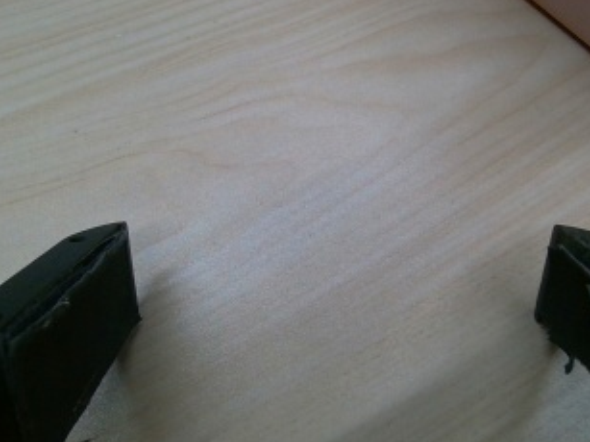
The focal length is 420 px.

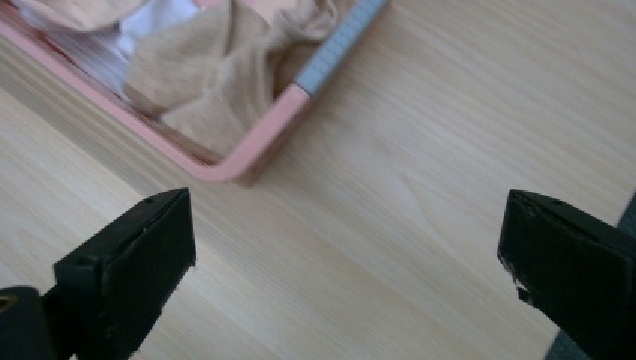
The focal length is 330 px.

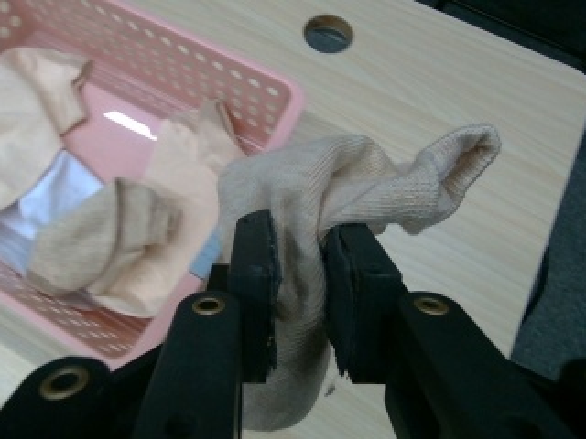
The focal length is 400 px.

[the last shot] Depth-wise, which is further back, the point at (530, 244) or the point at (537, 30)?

point at (537, 30)

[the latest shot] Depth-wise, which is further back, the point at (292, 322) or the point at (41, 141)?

point at (41, 141)

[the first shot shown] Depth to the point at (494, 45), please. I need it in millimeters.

150

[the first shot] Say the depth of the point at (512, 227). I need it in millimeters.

120

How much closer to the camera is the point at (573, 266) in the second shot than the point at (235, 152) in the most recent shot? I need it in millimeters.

252

